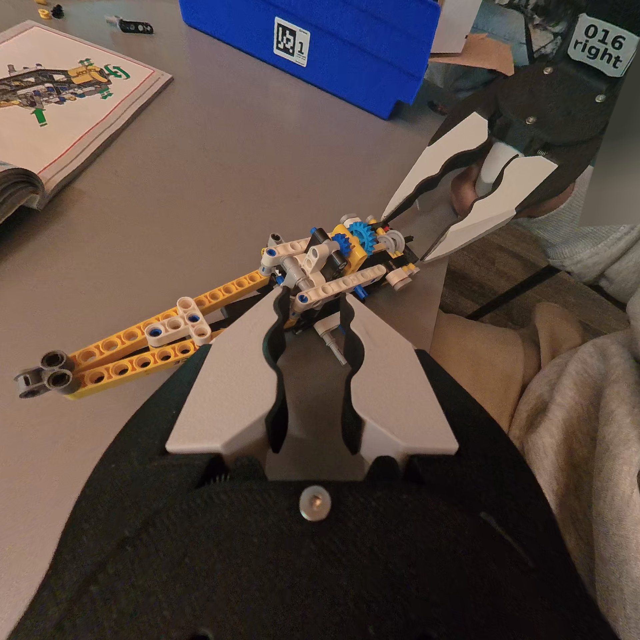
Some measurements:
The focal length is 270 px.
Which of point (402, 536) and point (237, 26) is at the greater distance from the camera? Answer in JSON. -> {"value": "point (237, 26)"}
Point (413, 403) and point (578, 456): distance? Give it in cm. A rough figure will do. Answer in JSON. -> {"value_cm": 17}
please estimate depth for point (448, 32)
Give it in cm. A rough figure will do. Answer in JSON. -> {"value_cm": 29}
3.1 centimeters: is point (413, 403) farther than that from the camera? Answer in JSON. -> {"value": true}
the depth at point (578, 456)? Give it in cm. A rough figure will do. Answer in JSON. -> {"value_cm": 16}
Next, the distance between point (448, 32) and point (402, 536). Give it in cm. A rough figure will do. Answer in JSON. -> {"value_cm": 45}
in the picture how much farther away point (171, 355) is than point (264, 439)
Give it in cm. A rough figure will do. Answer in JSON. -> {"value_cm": 5}
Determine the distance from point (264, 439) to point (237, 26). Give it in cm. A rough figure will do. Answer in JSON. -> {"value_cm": 43}
